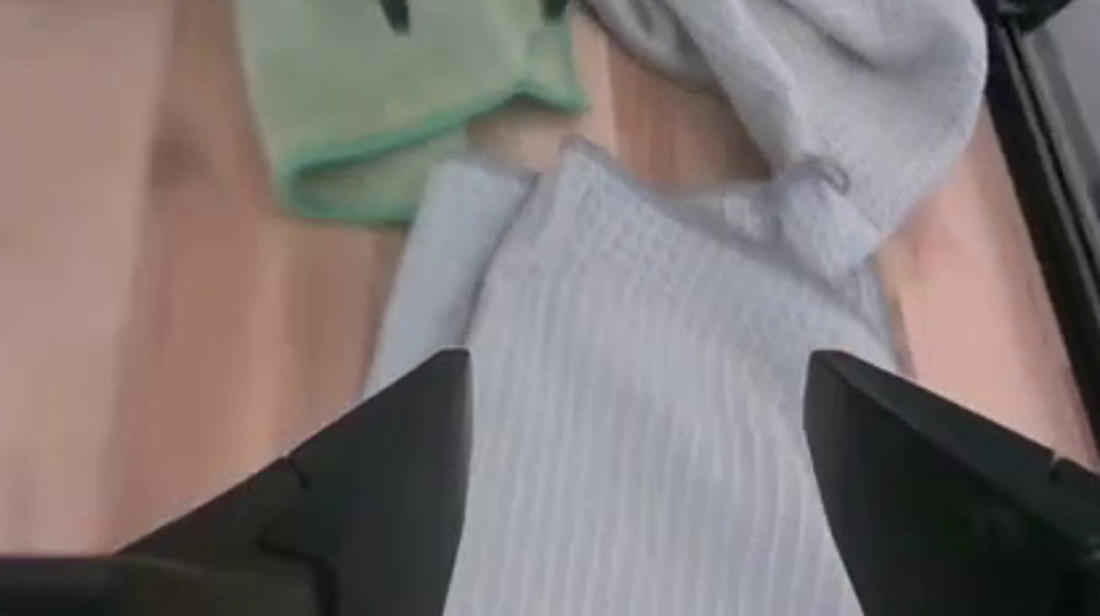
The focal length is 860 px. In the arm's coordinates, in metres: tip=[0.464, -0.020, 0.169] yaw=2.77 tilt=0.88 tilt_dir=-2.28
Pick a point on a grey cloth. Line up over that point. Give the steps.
Grey cloth: pixel (636, 468)
Spot straight below the gripper: (374, 537)
Offset right in the image ~ 0.089 m
Offset up in the image ~ 0.027 m
Image right, in the arm's axes = (cos(yaw), sin(yaw)) = (cos(2.77), sin(2.77)) = (-0.932, 0.363)
Image up, in the arm's axes = (-sin(yaw), cos(yaw)) = (-0.363, -0.932)
Move = offset right * image right + offset up * image up = 0.089 * (-0.932, 0.363) + 0.027 * (-0.363, -0.932) = (-0.093, 0.007) m
Target = tip + move = (0.464, -0.020) + (-0.093, 0.007) = (0.371, -0.013) m
Length of the move = sqrt((-0.093)**2 + 0.007**2) = 0.093 m
Already lined up (within 0.02 m)? 0.093 >= 0.02, so no
